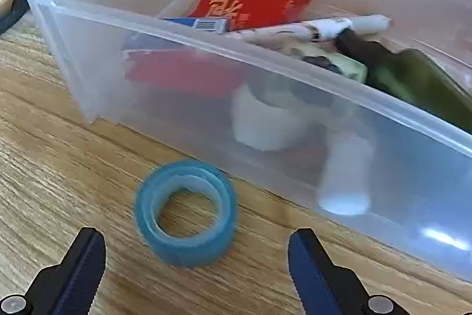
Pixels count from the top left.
> Left or right: which way does the dark green bottle travel to reach the blue tape roll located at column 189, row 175 in this shot?
left
> Compared to the blue tape roll, is the dark green bottle down or up on screen?
up
> Is the blue tape roll thinner than 20 mm in width? Reply YES or NO.
NO.
